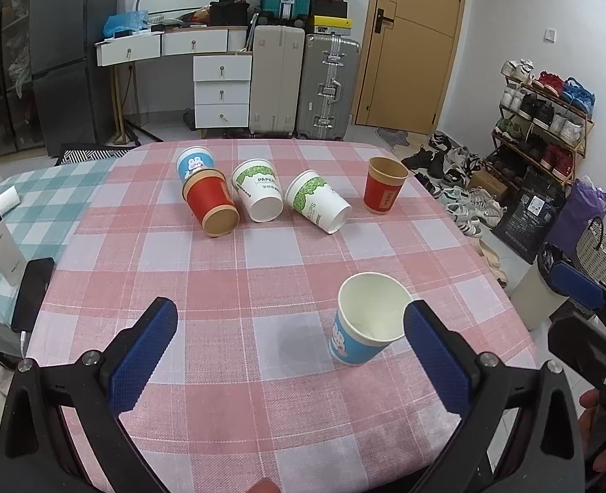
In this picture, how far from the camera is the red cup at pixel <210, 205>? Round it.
35cm
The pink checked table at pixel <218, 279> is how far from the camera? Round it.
33cm
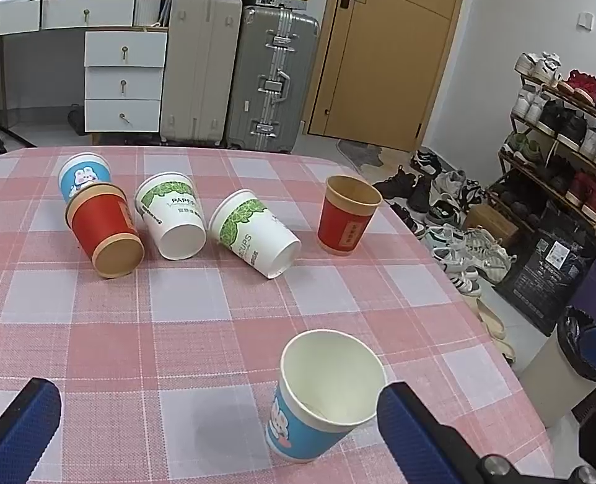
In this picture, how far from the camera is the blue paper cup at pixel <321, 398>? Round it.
28cm
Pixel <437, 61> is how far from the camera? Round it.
242cm
